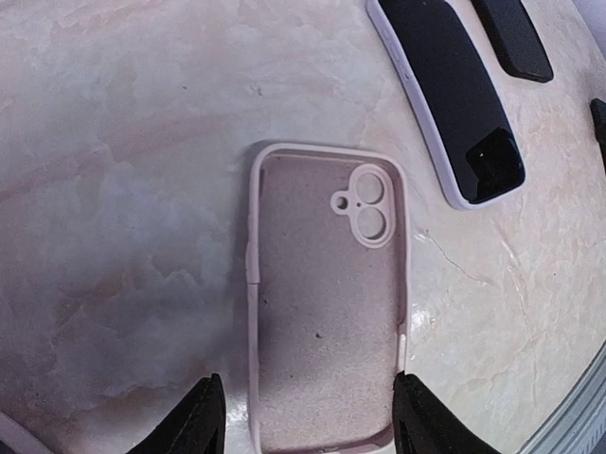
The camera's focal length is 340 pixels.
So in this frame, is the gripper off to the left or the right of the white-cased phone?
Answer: left
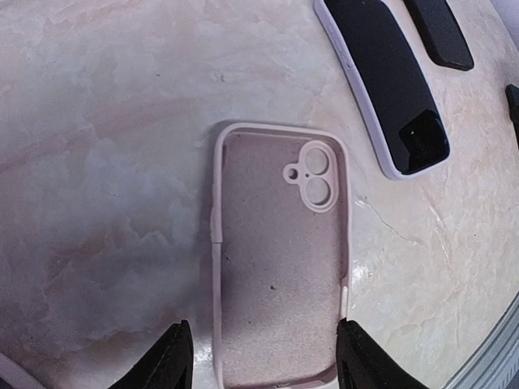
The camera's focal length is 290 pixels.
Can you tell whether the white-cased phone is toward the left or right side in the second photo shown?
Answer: right
